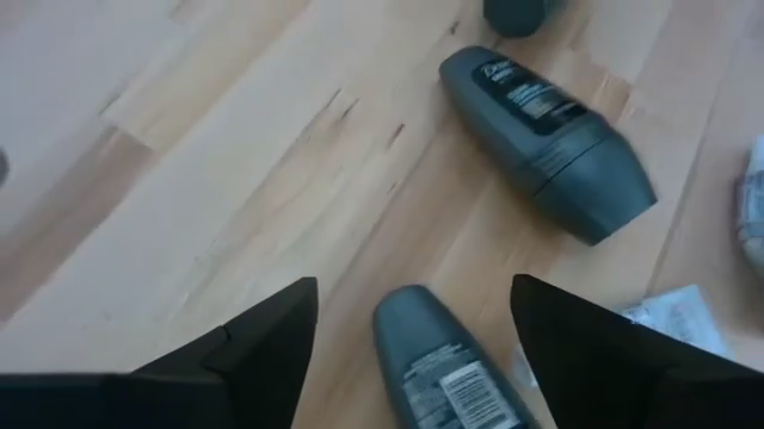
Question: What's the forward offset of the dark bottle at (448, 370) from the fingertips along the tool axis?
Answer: About 0.010 meters.

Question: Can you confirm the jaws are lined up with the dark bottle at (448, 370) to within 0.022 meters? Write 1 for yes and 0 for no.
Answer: 0

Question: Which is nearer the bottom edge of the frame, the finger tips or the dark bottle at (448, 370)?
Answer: The dark bottle at (448, 370).

